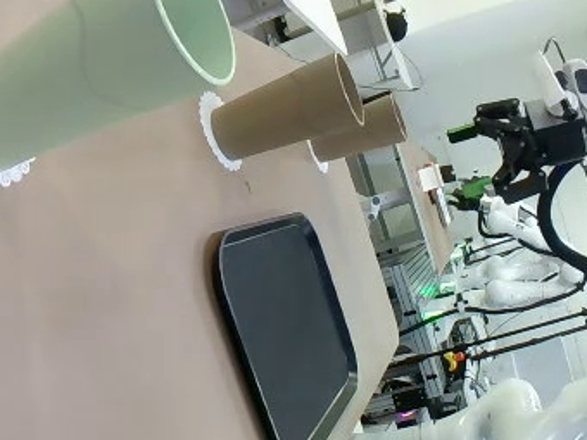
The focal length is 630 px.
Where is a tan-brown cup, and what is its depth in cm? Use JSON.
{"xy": [313, 102], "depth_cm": 66.9}
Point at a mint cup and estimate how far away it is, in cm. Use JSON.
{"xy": [140, 42], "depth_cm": 25.8}
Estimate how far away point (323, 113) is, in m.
0.675
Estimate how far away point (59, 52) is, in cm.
26.8
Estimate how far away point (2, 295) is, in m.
0.315
